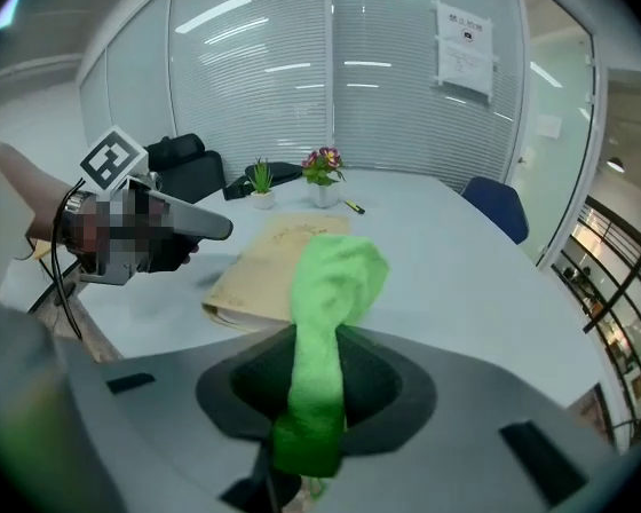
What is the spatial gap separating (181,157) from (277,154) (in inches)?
23.31

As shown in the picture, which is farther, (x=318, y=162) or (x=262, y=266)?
(x=318, y=162)

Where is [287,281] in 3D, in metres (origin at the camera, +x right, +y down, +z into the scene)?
(-0.036, 0.027, 0.187)

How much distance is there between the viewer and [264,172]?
1.351ft

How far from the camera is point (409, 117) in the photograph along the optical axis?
64.6 centimetres

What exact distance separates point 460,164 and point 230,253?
3.759 feet

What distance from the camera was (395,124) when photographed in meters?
0.684

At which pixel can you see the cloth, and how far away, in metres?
(330, 294), 0.109 metres

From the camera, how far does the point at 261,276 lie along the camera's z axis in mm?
195

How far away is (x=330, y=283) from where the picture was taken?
0.370 ft

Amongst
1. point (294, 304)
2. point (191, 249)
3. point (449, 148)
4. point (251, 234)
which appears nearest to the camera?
point (294, 304)

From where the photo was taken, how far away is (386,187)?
0.596m

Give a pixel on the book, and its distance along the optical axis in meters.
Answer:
[269,255], 0.225 meters

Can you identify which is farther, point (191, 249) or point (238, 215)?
point (238, 215)

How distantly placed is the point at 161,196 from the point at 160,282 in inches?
7.68

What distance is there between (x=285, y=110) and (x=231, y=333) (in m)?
1.006

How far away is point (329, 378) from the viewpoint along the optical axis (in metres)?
0.099

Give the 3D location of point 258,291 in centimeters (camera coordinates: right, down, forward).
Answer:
(-6.6, 3.8, 17.8)

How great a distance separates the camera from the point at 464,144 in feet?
2.138
